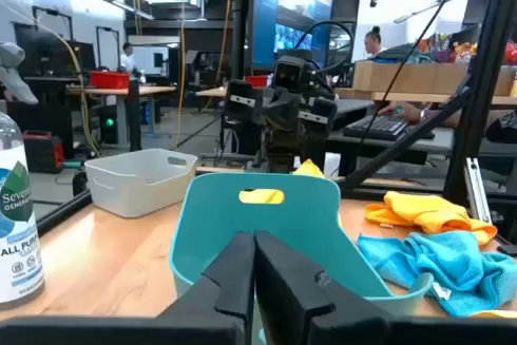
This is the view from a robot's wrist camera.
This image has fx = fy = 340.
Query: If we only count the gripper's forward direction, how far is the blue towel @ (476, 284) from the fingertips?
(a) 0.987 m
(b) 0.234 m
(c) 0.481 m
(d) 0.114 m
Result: b
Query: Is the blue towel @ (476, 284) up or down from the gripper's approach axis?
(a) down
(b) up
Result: a
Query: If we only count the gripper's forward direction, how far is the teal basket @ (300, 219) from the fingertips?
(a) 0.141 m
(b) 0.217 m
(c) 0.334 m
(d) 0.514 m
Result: c
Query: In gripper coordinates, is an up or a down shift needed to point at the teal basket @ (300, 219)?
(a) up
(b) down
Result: b
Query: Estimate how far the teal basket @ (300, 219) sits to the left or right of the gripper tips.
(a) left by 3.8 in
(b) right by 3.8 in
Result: b
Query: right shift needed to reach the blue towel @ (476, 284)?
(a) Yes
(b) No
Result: a
